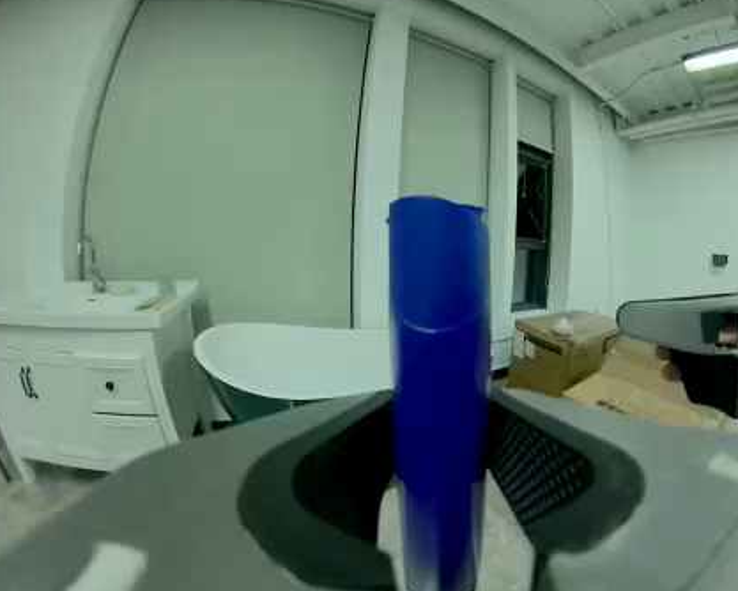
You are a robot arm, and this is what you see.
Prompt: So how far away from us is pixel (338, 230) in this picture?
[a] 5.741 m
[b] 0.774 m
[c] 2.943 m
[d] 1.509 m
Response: d

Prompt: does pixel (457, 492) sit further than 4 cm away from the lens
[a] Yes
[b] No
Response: a

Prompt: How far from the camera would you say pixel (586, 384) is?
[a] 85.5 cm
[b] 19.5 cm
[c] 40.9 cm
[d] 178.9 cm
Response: a

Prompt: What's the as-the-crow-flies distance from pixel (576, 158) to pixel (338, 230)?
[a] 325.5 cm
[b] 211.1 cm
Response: b

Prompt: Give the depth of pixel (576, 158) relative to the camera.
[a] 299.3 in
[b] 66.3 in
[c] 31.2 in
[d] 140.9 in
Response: b

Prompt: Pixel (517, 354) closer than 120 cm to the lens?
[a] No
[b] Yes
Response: a

